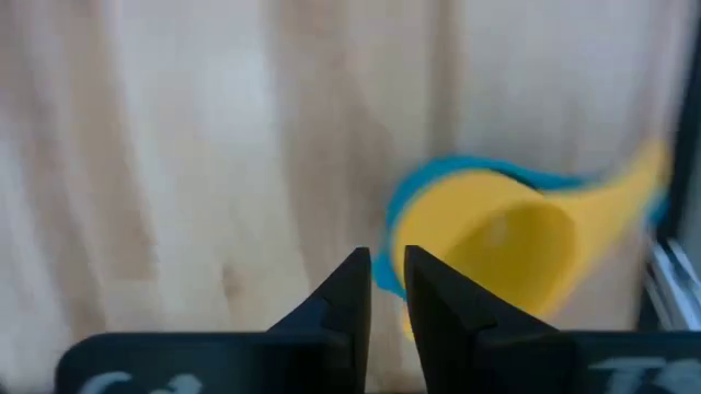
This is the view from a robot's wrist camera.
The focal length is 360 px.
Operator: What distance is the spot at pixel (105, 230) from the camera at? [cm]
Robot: 22.2
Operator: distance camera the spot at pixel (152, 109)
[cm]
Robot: 20.6
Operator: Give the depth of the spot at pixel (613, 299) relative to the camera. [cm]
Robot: 25.1
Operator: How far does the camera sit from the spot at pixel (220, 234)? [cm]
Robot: 22.6
